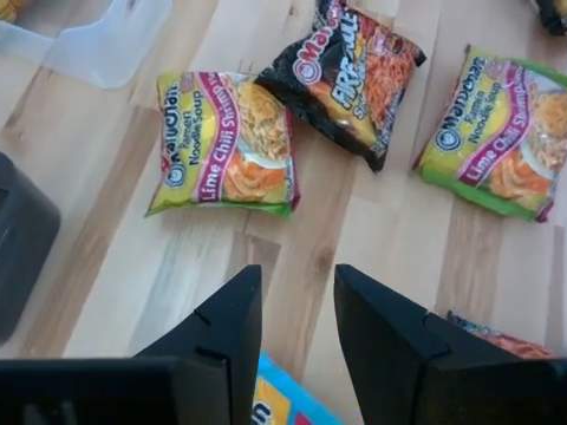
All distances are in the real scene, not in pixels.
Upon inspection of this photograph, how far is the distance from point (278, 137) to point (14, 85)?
25.1 cm

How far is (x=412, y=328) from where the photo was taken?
69 millimetres

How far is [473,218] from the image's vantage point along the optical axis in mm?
337

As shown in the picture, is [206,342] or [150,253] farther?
[150,253]

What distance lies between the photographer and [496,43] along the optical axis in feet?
1.314

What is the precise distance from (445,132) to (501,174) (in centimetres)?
5.4

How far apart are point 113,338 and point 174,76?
0.217 meters

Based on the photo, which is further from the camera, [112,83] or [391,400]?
[112,83]

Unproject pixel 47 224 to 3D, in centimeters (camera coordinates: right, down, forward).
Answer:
(-17.9, 0.9, 27.9)

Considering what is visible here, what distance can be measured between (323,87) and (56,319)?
0.895 ft

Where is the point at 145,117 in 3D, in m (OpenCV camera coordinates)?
(-0.124, -0.085, 0.337)

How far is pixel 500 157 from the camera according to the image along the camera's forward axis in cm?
31.8

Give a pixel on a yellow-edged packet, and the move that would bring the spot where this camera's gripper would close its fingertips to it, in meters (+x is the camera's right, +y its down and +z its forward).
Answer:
[225,144], offset (-0.048, -0.071, 0.175)

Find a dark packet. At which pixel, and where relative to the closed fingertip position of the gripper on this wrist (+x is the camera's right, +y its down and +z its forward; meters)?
[349, 72], offset (0.047, -0.130, 0.194)

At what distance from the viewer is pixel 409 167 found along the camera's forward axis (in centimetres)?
34.7

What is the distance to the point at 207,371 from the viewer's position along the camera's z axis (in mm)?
46

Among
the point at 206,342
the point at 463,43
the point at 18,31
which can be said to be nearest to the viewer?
the point at 206,342

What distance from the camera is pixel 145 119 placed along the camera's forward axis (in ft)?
1.102

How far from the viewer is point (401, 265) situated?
318mm
